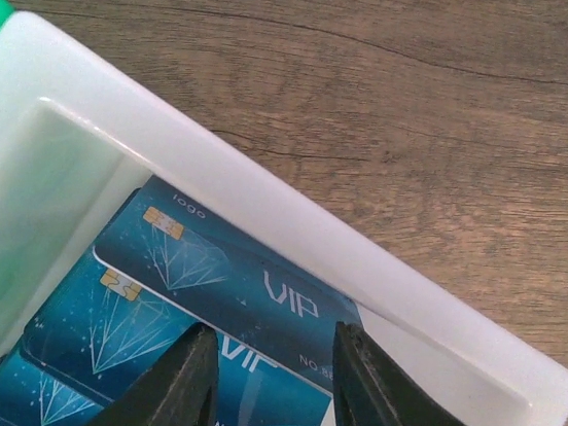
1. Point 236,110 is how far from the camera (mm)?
142 mm
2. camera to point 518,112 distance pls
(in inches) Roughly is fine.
7 in
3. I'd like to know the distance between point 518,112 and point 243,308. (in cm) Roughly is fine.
14 cm
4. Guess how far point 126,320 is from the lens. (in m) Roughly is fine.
0.09 m
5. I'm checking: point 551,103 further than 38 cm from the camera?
nope
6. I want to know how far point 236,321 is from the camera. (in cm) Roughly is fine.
10 cm
